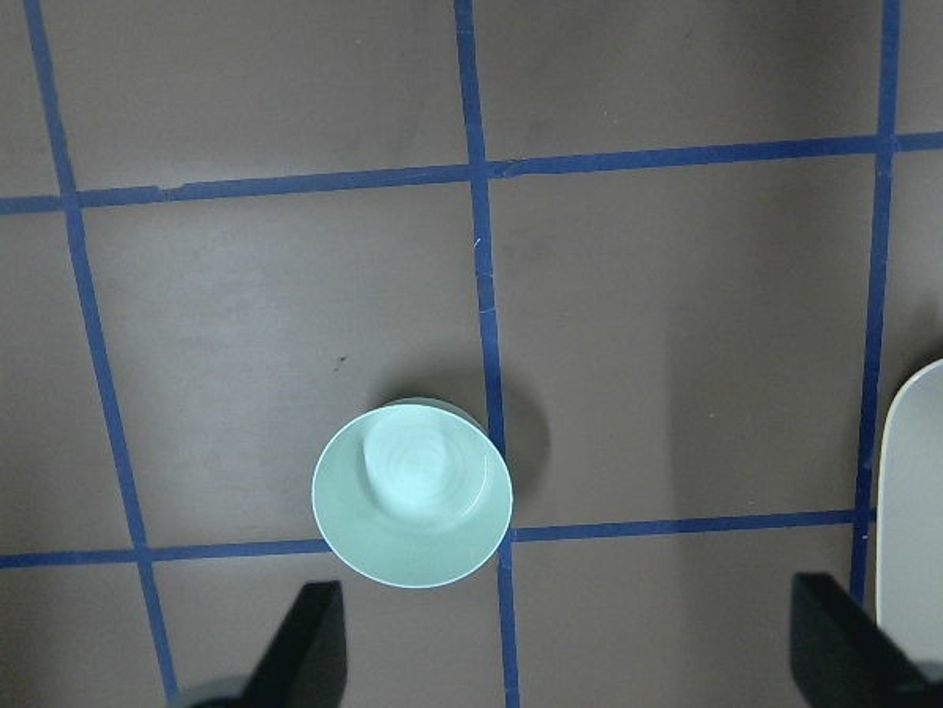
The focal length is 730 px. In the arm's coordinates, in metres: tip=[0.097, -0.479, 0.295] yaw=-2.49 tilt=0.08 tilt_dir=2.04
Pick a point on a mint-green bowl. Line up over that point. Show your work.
Mint-green bowl: at (413, 487)
Going straight down, the gripper lands at: (535, 334)
Gap right in the picture ≈ -0.081 m
Gap up in the picture ≈ -0.101 m
Picture right, in the arm's axes = (cos(yaw), sin(yaw)) = (cos(-2.49), sin(-2.49)) = (-0.795, -0.606)
Picture up, in the arm's axes = (-sin(yaw), cos(yaw)) = (0.606, -0.795)
Move = gap right · picture right + gap up · picture up = -0.081 · (-0.795, -0.606) + (-0.101) · (0.606, -0.795) = (0.003, 0.129) m
Goal = tip + move = (0.097, -0.479) + (0.003, 0.129) = (0.100, -0.350) m
Length of the move = √(0.003² + 0.129²) = 0.129 m
Lined up already (within 0.02 m)? 0.129 ≥ 0.02, so no
